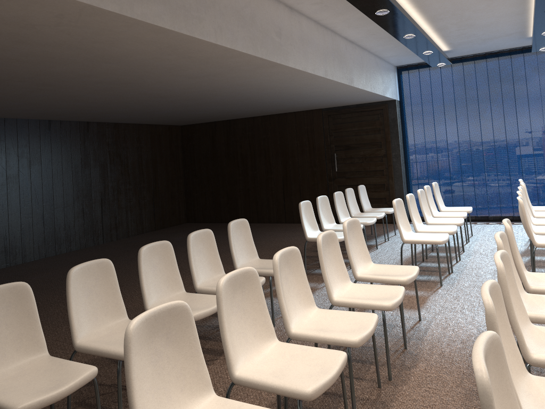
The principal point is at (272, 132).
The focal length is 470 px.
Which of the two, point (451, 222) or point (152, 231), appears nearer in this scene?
point (451, 222)

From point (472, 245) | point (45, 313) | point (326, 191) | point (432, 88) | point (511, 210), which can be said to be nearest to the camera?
point (45, 313)

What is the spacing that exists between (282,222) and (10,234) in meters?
5.31

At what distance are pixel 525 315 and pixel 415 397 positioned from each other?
2.69ft

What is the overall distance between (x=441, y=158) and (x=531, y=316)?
6651mm

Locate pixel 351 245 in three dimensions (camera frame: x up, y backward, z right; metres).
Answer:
(-0.97, -4.00, 0.67)

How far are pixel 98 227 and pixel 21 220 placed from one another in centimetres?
165

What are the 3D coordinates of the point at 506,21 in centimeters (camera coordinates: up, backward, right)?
(156, -653, 328)

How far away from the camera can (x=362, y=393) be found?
2863mm

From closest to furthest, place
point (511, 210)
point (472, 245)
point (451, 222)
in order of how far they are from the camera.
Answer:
point (451, 222) → point (472, 245) → point (511, 210)

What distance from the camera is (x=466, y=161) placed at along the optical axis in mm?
8857

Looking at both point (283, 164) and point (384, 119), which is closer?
point (384, 119)

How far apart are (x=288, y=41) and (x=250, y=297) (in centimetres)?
323

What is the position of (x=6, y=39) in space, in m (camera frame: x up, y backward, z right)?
(0.67, -3.35, -1.91)

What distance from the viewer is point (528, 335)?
2411 millimetres

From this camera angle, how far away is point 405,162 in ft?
30.7

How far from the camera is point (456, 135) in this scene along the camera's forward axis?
8962 mm

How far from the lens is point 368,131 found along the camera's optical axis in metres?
9.59

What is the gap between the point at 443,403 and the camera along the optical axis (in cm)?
269

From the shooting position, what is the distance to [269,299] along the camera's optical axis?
16.1ft

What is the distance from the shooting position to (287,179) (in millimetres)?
10396

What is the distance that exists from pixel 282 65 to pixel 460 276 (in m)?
3.09

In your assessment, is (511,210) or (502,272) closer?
(502,272)
